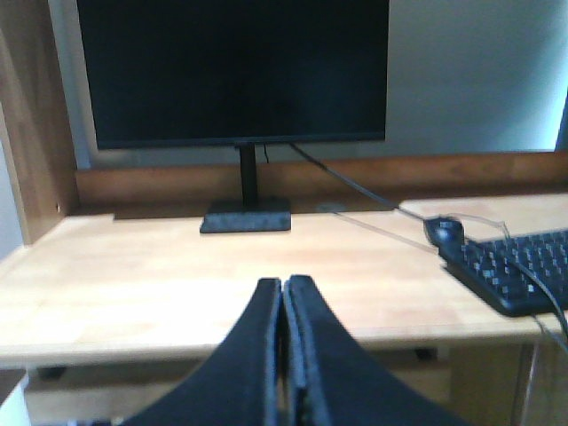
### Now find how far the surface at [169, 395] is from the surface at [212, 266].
0.648 metres

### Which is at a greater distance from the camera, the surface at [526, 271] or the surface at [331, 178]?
the surface at [331, 178]

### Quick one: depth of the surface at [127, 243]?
0.795 metres

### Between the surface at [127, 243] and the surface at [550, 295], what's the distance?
0.660 metres

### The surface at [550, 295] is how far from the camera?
0.546 metres

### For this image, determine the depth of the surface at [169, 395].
0.065 metres

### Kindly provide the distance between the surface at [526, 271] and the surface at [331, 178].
0.499 metres

